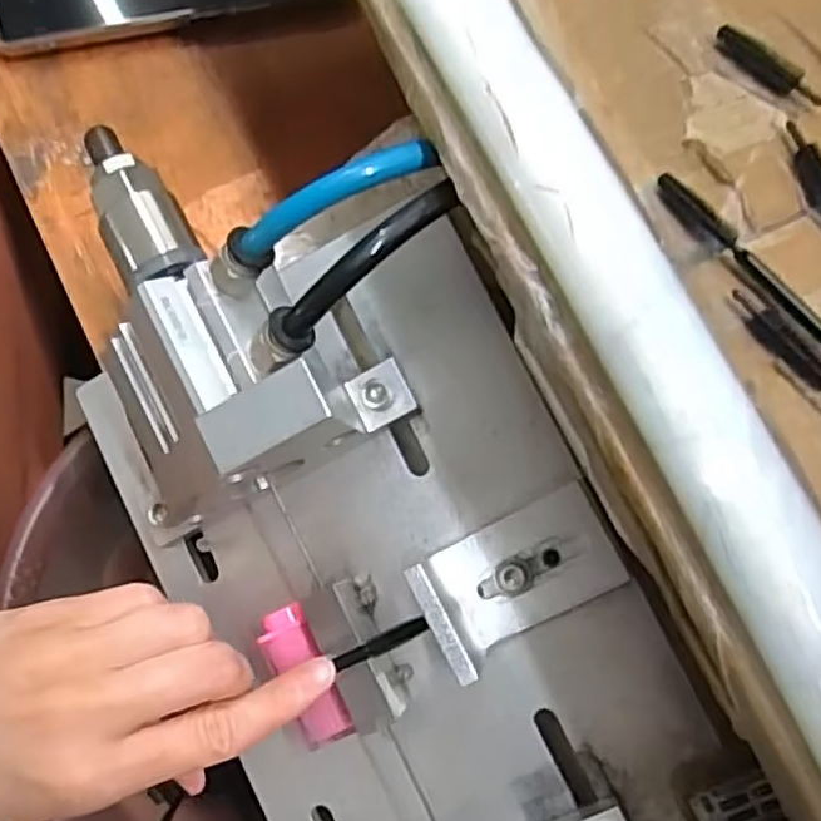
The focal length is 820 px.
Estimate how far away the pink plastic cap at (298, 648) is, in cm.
27.9
